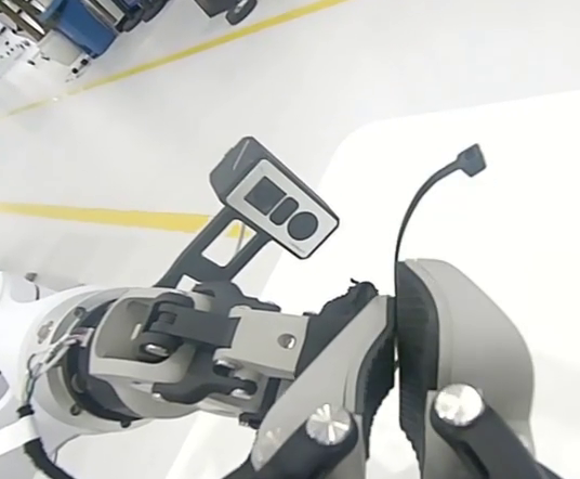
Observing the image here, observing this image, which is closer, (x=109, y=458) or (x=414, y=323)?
(x=414, y=323)

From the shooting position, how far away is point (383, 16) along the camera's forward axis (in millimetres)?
2389

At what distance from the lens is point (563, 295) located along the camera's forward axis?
337mm

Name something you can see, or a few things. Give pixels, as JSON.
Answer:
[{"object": "zip tie", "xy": [401, 237]}]

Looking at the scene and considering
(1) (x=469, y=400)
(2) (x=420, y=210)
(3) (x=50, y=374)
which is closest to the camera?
(1) (x=469, y=400)

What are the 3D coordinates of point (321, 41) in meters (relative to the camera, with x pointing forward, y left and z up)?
(2.672, -0.203, 1.023)

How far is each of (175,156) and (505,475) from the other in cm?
310.6

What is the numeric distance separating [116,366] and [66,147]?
4690 mm

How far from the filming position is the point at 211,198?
8.136ft

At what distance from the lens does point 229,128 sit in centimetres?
280.7

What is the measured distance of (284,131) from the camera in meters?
2.39

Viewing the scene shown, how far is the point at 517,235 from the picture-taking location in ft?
1.31

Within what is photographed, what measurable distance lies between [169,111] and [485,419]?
3683 millimetres

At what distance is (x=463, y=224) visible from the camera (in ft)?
1.47

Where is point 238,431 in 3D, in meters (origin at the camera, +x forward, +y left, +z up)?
(0.483, 0.047, -0.193)

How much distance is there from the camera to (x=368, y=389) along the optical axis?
0.10 metres

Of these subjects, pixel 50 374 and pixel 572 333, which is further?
pixel 572 333

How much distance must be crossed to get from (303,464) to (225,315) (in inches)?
4.47
